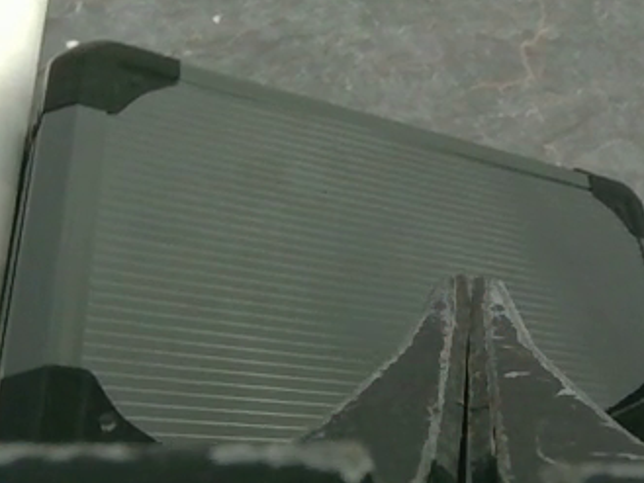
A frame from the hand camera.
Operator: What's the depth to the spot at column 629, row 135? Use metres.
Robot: around 0.701 metres
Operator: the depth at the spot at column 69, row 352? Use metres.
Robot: around 0.298 metres
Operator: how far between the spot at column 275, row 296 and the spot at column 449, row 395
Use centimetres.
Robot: around 25.3 centimetres
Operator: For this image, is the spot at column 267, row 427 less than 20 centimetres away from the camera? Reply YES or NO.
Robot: NO
